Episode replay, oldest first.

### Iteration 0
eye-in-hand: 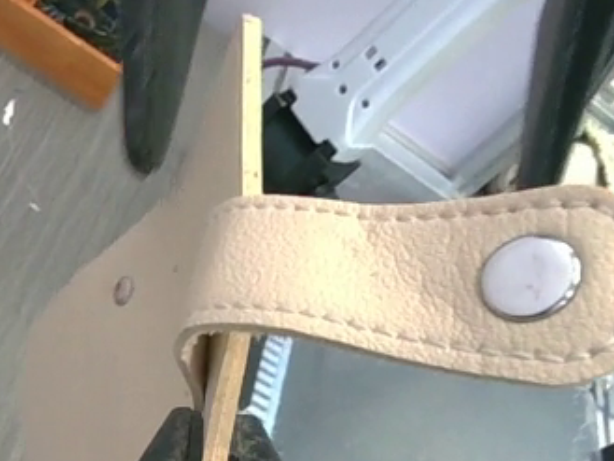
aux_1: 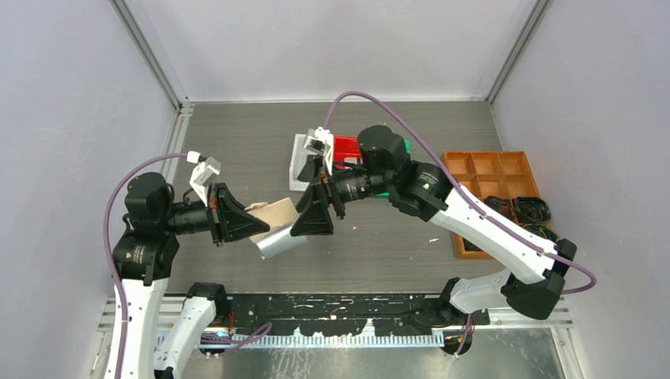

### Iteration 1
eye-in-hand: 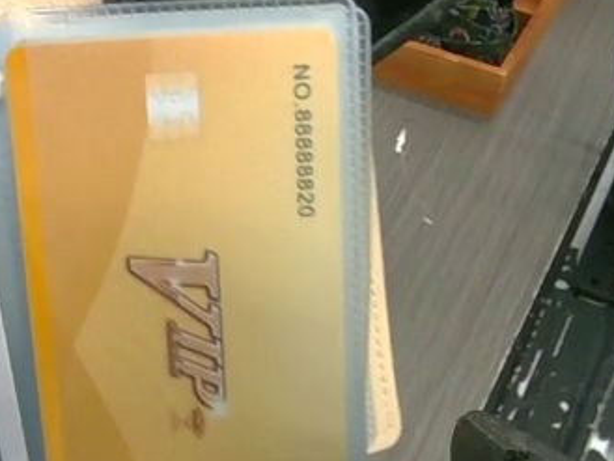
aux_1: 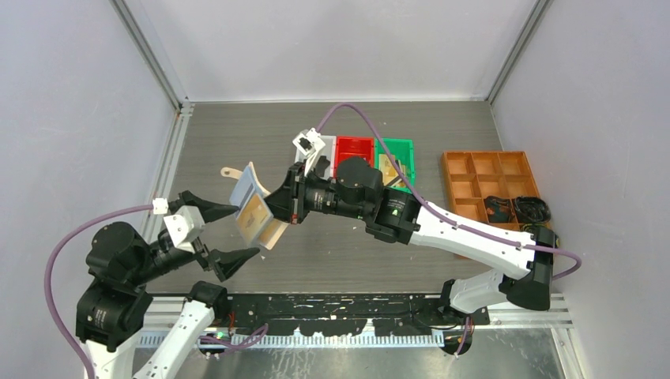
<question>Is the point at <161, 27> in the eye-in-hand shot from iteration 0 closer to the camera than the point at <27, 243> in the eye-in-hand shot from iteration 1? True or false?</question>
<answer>False</answer>
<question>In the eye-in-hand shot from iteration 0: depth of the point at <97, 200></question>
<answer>Roughly 62.9 centimeters</answer>
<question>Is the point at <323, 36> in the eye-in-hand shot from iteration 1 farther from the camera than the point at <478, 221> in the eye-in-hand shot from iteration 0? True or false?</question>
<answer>True</answer>
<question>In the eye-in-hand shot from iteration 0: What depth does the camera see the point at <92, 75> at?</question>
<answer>Roughly 66.5 centimeters</answer>
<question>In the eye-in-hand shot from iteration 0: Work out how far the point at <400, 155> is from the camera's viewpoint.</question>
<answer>Roughly 94.0 centimeters</answer>
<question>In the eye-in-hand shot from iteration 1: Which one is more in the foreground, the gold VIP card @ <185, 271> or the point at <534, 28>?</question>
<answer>The gold VIP card @ <185, 271></answer>
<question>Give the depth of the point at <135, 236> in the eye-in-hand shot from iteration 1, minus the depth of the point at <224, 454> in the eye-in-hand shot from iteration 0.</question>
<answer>2.3 centimeters</answer>
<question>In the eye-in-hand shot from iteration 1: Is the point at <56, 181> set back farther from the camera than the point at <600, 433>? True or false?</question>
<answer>False</answer>
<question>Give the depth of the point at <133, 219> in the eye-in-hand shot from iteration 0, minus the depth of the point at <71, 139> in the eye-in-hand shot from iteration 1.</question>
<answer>51.0 centimeters</answer>
